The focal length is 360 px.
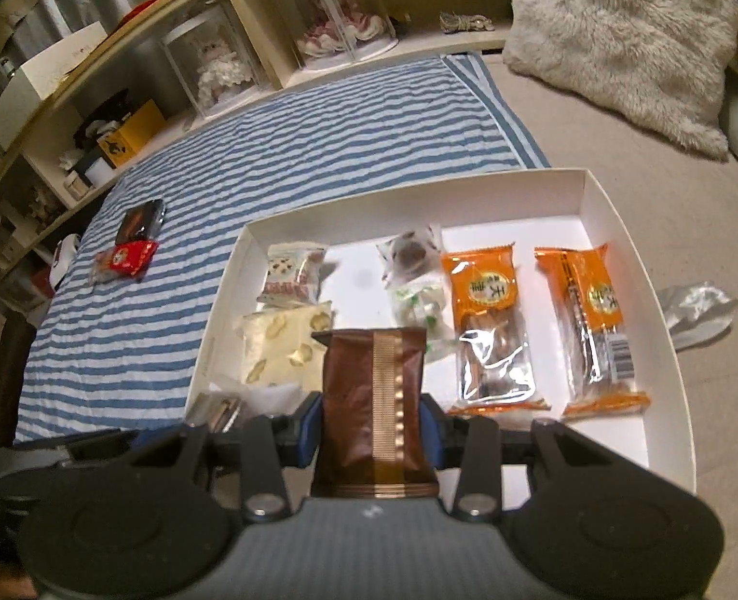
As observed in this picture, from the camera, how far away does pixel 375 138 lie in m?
0.417

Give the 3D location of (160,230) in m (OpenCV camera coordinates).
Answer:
(-0.302, -0.104, 0.457)

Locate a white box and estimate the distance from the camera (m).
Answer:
(613, 218), 0.219 m

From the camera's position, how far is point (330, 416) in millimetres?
121

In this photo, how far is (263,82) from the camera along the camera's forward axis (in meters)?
0.607

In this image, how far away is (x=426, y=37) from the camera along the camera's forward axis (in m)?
0.557

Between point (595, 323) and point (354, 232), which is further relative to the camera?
point (354, 232)

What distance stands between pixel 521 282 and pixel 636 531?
9.71 inches

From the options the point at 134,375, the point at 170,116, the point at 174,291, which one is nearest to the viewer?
the point at 134,375

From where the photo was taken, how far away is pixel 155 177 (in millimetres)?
555

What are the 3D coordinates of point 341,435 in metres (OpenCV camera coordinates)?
(-0.010, 0.046, 0.118)

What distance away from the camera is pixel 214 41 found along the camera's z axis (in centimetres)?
52.1

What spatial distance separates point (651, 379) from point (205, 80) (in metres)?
0.793

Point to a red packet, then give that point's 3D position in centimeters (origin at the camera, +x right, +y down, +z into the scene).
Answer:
(129, 256), at (-32.4, -6.3, 41.0)

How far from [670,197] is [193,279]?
54.8 cm

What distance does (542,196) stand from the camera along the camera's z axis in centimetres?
28.1

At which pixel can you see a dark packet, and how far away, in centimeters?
(143, 220), 43.8 centimeters

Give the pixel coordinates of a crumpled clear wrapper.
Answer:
(695, 309)

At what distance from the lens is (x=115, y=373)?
338mm

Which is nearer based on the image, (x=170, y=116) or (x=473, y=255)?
(x=473, y=255)

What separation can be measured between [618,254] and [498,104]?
278mm
